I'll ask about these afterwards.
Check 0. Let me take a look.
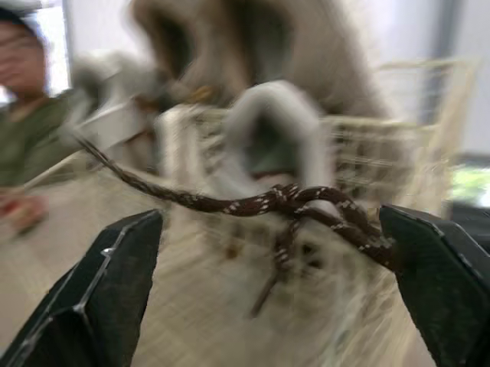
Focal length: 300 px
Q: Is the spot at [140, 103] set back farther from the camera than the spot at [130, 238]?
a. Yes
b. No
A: a
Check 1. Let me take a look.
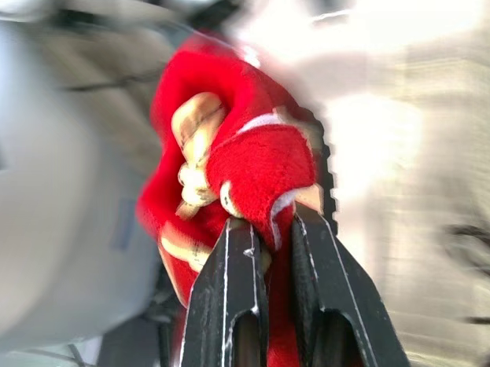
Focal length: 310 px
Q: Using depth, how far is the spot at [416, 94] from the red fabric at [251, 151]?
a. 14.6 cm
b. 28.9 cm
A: b
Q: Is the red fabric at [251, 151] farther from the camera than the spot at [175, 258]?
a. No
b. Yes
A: a
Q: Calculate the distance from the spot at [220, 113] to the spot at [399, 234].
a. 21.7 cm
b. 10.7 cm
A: a
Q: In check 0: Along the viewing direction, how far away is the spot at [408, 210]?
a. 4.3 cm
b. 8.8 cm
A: b
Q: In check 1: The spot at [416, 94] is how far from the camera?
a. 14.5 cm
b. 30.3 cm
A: b
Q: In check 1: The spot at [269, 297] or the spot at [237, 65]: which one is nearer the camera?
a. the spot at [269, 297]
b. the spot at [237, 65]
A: a
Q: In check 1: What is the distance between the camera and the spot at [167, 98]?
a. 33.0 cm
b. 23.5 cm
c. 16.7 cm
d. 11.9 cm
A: d
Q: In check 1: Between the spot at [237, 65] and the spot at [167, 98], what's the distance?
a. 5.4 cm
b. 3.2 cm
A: b
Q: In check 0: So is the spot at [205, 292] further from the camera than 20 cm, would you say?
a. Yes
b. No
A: a
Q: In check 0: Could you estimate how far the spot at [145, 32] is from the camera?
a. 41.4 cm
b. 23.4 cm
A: b
